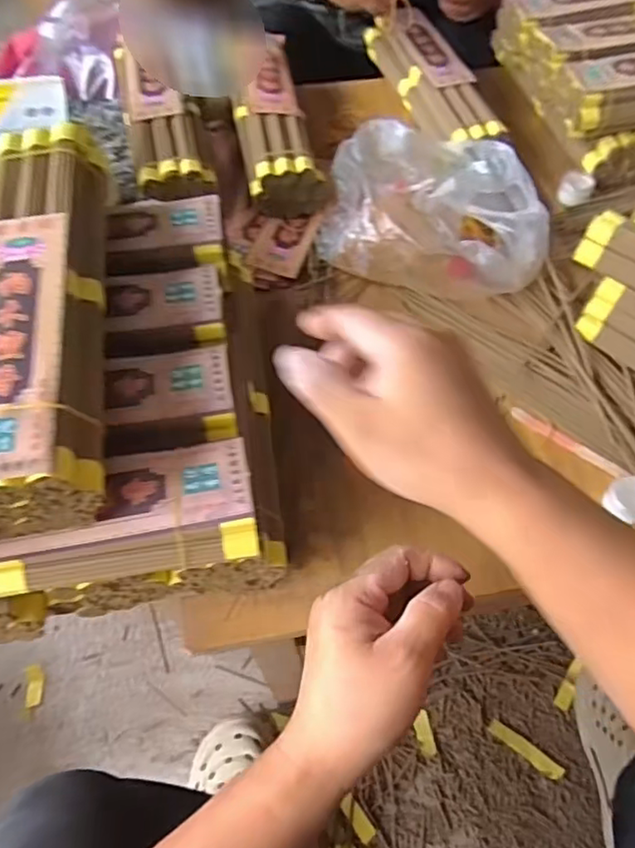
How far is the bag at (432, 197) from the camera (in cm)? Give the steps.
Endpoints: (334, 191), (549, 234)
True span ≈ 23.3 cm
Span in pixels = √((549 − 334)² + (234 − 191)²) = 219 px
Focal length ≈ 610 px
Depth = focal length × true span / span in pixels = 610 × 23.3 / 219 = 64.9 cm
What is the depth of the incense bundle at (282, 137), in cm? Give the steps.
Endpoints: (267, 36), (324, 207)
True span ≈ 22.0 cm
Span in pixels = √((324 − 267)² + (207 − 36)²) = 180 px
Depth = focal length × true span / span in pixels = 610 × 22.0 / 180 = 74.6 cm
